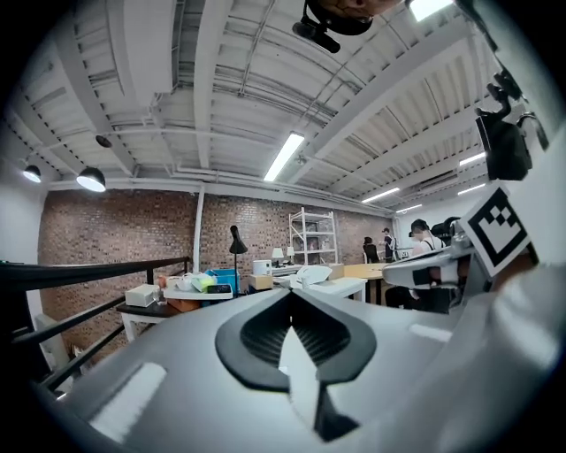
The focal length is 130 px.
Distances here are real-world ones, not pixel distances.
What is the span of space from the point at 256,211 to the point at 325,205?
2099mm

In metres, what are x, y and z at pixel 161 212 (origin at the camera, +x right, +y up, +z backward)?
(-2.483, 0.214, -2.108)

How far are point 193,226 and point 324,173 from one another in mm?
3213

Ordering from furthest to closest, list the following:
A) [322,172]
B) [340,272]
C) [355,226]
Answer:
[355,226], [322,172], [340,272]

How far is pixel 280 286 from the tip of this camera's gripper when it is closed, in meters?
0.98

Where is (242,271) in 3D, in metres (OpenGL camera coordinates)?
(-0.884, -0.991, -2.612)

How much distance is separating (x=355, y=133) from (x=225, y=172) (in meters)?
2.46

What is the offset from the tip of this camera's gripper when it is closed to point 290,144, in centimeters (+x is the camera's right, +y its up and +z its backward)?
(5.5, 103.8, -141.5)

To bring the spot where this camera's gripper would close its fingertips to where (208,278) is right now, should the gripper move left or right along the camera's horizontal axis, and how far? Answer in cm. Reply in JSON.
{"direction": "left", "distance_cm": 48.0}

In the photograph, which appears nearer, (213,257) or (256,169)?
(213,257)

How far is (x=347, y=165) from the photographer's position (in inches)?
110.53

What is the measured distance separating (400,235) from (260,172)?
588.3 cm

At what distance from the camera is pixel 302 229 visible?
3352 mm

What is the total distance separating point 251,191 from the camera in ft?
9.99

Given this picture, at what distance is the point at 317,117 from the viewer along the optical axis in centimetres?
165.2

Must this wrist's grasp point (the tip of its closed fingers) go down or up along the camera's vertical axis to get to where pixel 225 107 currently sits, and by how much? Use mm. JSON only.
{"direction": "up", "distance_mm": 1628}

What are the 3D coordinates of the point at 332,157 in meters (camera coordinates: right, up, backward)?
(0.998, 1.398, -2.554)

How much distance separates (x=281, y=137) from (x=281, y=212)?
1728 millimetres

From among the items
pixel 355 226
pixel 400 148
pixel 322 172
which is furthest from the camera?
pixel 355 226

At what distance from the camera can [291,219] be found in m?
3.21

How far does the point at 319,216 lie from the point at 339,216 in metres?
1.48

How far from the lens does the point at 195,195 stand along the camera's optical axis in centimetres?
249.1

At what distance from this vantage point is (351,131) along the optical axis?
155.3 cm

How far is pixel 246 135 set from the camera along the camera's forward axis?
6.343ft

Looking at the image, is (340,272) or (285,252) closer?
(340,272)

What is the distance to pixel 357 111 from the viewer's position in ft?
4.17
